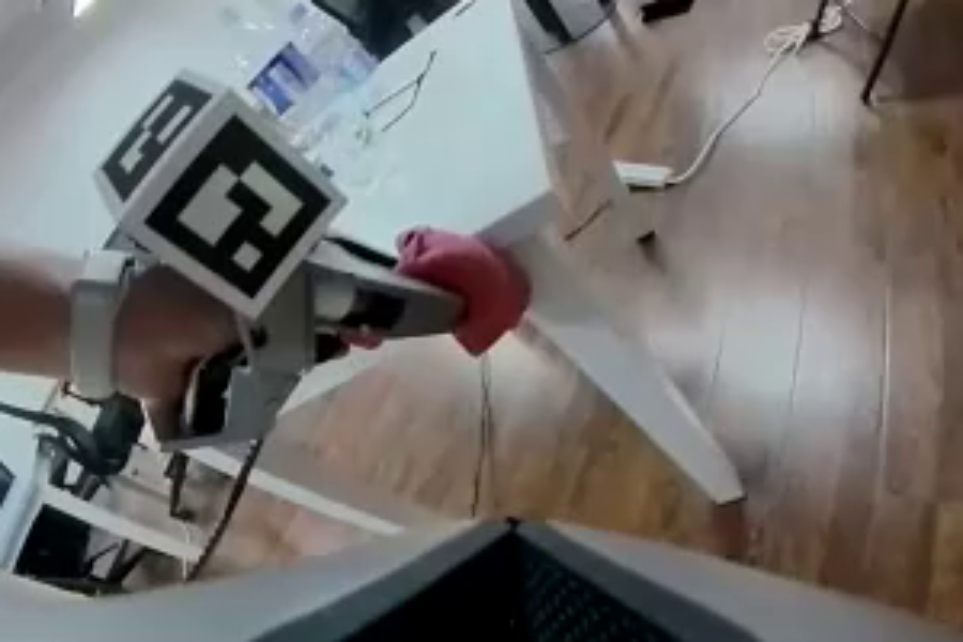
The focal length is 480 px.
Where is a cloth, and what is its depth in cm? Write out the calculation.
Location: (470, 280)
Edge pixels: (424, 229), (510, 328)
Size in pixels = √((510 - 424)² + (328 - 229)²) = 131 px
True size ≈ 8.3 cm
Depth = focal length × true size / size in pixels = 480 × 8.3 / 131 = 30.4 cm
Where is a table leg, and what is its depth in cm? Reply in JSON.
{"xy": [640, 383], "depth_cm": 47.6}
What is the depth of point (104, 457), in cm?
156.6
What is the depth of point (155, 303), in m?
0.182
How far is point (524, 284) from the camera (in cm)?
32.4
